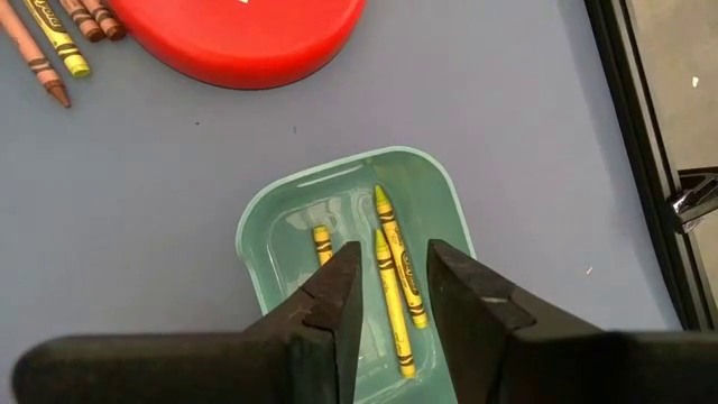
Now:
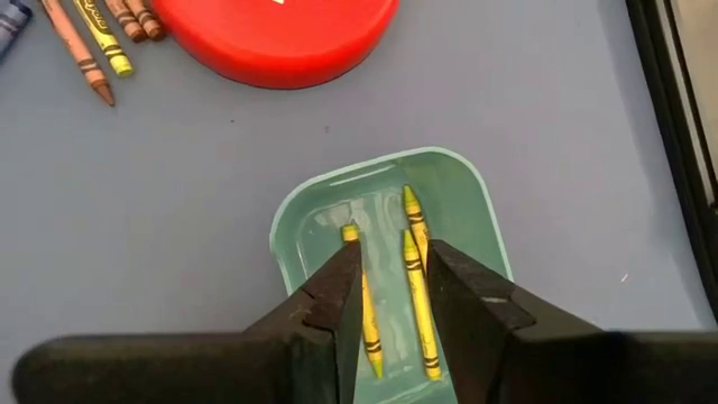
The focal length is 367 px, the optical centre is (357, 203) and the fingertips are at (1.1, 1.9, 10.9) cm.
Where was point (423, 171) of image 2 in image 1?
[393, 170]
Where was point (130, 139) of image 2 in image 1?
[88, 142]
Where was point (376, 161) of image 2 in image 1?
[345, 160]
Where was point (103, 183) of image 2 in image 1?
[59, 189]
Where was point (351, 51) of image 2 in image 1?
[319, 50]
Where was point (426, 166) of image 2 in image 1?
[396, 165]
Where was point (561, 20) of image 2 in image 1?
[524, 21]
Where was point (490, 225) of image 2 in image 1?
[459, 224]
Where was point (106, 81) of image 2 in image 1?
[61, 82]
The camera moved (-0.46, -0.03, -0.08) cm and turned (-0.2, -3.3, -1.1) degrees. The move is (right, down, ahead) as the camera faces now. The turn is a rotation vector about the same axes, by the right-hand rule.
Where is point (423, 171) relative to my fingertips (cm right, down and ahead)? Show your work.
Match in image 1: (393, 170)
Lens distortion: small
Without the rotation = (393, 170) rotated by (0.2, 3.3, 1.1) degrees = (415, 169)
Shift in x = 415 - 423 = -8 px, too small to triangulate
Estimated depth ≈ 19.9 cm
Right of the camera = (x - centre x) × depth / focal length = (423 - 357) × 19.9 / 367 = 3.6 cm
Down from the camera = (y - centre y) × depth / focal length = (171 - 203) × 19.9 / 367 = -1.7 cm
From the fingertips = (right, down, depth) - fingertips = (3.6, -1.7, 19.9) - (1.1, 1.9, 10.9) = (2.5, -3.6, 9.0) cm
Would the fingertips close on that exact spot? no
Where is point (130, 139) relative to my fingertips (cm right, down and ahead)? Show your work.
Match in image 1: (88, 142)
Lens distortion: small
Without the rotation = (88, 142) rotated by (0.2, 3.3, 1.1) degrees = (120, 138)
Shift in x = 120 - 130 = -10 px
Pixels from centre = 120 - 357 = -237 px
Depth = (focal length × move right - pixels from centre × move ahead) / shift = (367 × (-0.46) - (-237) × (-0.08)) / (-10) = (-168.82 - 18.96) / (-10) = -187.78 / (-10) = 18.8 cm
Right of the camera ≈ -11.8 cm
Down from the camera ≈ -3.3 cm
From the fingertips = (right, down, depth) - fingertips = (-11.8, -3.3, 18.8) - (1.1, 1.9, 10.9) = (-12.9, -5.2, 7.9) cm
Would the fingertips close on that exact spot? no
